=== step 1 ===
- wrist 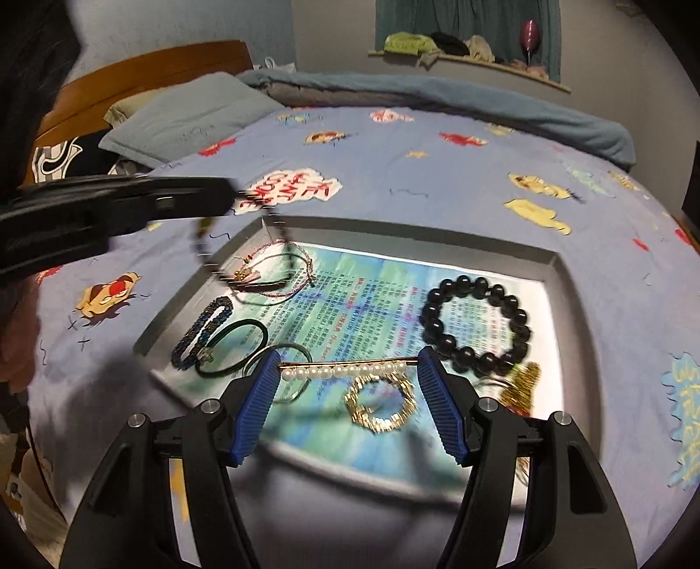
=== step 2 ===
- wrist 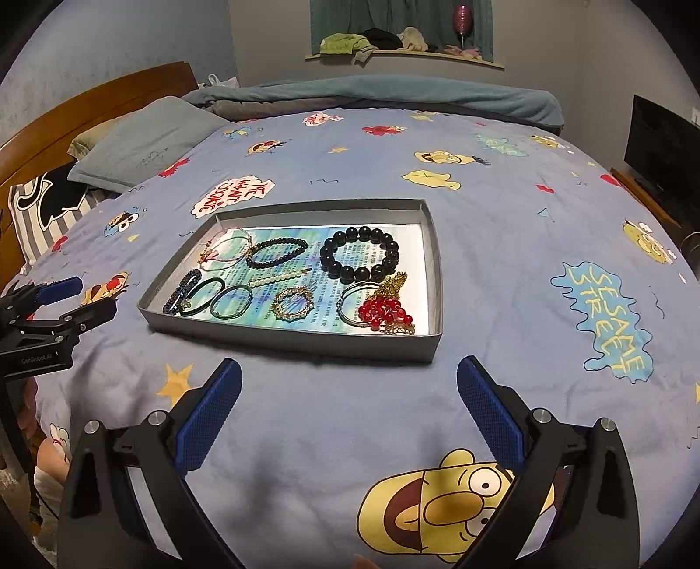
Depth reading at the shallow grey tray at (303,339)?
The depth is 7.4 in.
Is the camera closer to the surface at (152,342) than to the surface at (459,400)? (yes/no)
no
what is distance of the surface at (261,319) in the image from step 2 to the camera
9.4 in, roughly.
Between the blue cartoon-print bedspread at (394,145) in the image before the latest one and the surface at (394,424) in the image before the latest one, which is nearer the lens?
The surface at (394,424) in the image before the latest one, I think.
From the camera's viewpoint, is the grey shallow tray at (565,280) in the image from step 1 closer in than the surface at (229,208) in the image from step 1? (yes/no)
no
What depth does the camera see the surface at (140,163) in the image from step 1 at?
22.3 in from the camera.
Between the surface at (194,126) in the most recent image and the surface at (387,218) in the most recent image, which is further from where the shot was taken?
The surface at (194,126) in the most recent image, it's more distant.
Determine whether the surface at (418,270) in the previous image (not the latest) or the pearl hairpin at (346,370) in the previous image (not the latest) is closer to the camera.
The pearl hairpin at (346,370) in the previous image (not the latest), I think.
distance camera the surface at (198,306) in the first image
Around 8.2 in.
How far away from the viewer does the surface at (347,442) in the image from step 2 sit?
I'd say 6.1 in.
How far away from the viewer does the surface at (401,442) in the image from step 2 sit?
5.9 in, roughly.
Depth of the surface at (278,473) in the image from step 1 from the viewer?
Estimated at 4.6 in.
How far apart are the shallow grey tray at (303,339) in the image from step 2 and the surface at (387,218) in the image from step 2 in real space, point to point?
7.6 in or so.
